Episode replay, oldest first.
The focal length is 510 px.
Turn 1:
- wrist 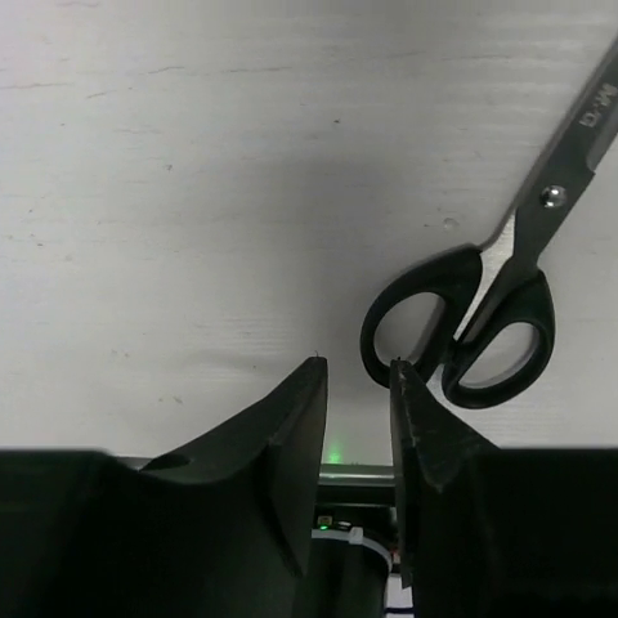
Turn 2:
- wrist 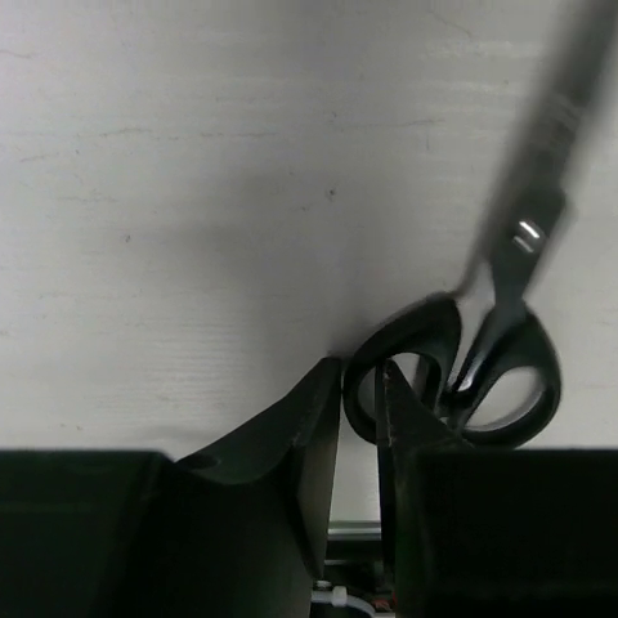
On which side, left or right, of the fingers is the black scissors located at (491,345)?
right
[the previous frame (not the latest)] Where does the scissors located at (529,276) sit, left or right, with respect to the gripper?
right
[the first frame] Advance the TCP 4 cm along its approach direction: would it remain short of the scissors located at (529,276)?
no
